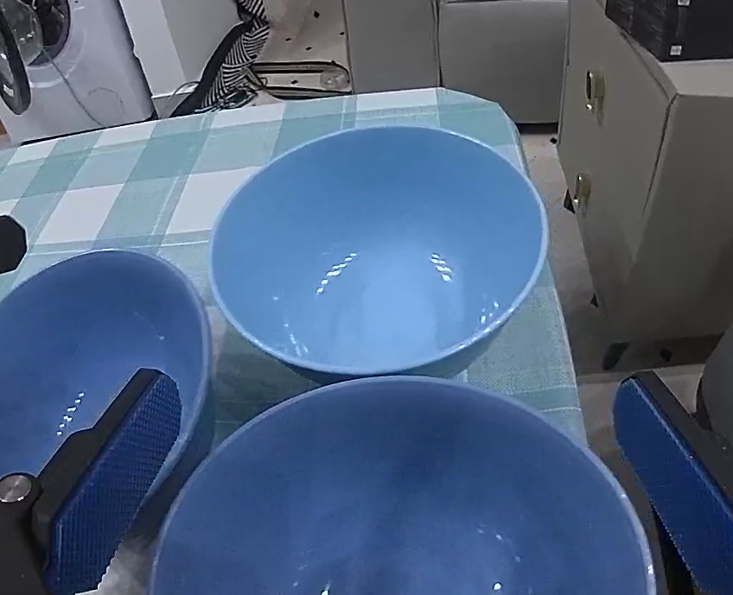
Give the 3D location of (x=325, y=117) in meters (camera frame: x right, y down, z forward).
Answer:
(-0.040, -0.170, 0.483)

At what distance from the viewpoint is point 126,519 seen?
87mm

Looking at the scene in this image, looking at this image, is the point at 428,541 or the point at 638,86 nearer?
the point at 428,541

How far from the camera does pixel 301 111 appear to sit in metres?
0.496

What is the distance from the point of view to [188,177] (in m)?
0.456

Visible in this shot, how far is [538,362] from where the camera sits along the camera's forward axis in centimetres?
29.1

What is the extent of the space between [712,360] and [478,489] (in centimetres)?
41.6

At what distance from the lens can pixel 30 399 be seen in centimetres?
26.8

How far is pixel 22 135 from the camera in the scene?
1.482 meters

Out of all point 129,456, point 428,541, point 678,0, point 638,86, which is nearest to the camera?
point 129,456

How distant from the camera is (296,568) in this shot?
0.683 feet

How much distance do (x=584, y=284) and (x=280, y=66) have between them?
3.744 feet

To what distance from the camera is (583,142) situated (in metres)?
0.711

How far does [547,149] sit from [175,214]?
914mm

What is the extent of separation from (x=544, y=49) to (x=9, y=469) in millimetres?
1046

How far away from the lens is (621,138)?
53.3cm

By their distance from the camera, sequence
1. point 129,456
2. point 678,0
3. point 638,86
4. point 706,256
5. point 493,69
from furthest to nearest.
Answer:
point 493,69 > point 706,256 > point 638,86 > point 678,0 > point 129,456

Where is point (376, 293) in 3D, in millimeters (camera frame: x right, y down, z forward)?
(6, -3, 317)

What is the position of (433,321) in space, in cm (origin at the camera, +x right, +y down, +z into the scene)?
(3.7, 1.4, 29.7)

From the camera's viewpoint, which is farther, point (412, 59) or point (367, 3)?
point (412, 59)

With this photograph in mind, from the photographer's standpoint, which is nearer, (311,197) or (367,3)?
(311,197)

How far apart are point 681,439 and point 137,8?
1.498m

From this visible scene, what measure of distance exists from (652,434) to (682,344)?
807mm
